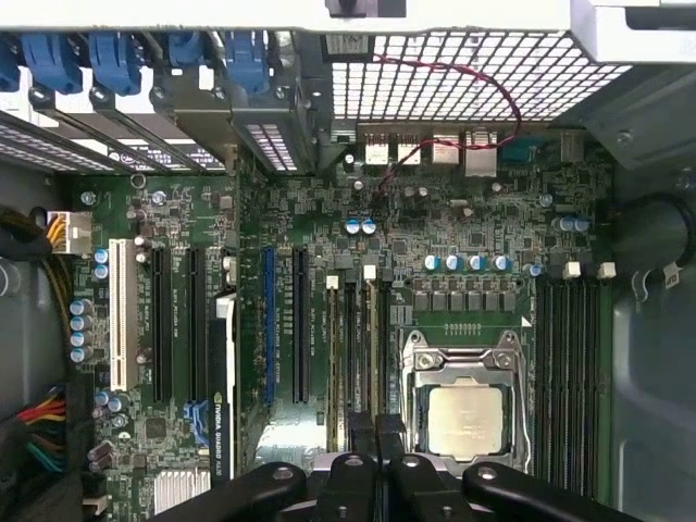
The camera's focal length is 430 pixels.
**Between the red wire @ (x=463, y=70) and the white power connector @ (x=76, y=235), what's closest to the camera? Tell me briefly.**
The red wire, by the look of it.

